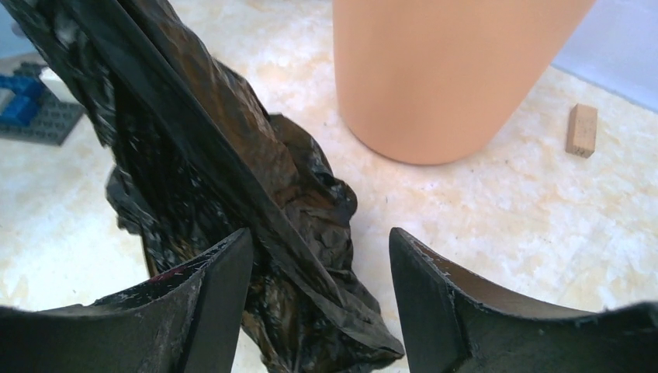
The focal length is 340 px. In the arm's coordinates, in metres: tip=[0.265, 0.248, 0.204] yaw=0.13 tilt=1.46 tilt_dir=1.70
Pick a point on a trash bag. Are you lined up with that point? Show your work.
Trash bag: pixel (223, 170)
Spot straight below the gripper: (322, 326)
Gap right in the image ~ -0.036 m
Gap up in the image ~ 0.009 m
Image right, in the arm's axes = (cos(yaw), sin(yaw)) = (cos(0.13), sin(0.13)) = (0.992, 0.130)
Image up, in the arm's axes = (-sin(yaw), cos(yaw)) = (-0.130, 0.992)
Move = gap right * image right + gap up * image up = -0.036 * (0.992, 0.130) + 0.009 * (-0.130, 0.992) = (-0.037, 0.004) m
Goal = tip + move = (0.265, 0.248) + (-0.037, 0.004) = (0.228, 0.252) m
Distance to move = sqrt((-0.037)**2 + 0.004**2) = 0.037 m
Lined up (within 0.02 m)? 0.037 >= 0.02, so no
